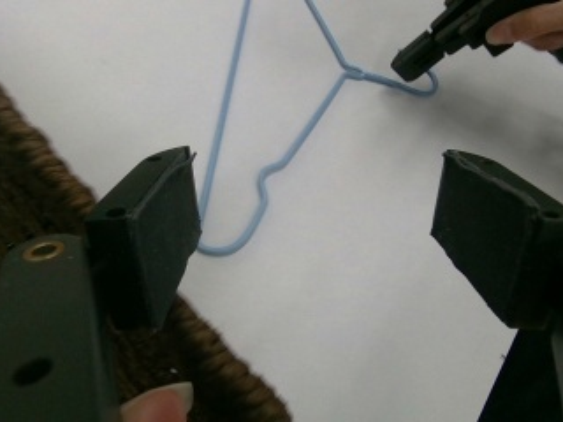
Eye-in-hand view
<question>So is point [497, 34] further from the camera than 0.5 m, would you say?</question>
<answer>No</answer>
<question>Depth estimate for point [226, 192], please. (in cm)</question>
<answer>25.8 cm</answer>
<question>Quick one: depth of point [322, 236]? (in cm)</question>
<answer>25.9 cm</answer>
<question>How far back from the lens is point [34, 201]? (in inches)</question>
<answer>8.7 in</answer>
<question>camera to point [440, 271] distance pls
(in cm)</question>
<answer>26.7 cm</answer>
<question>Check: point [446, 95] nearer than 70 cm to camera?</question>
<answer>Yes</answer>
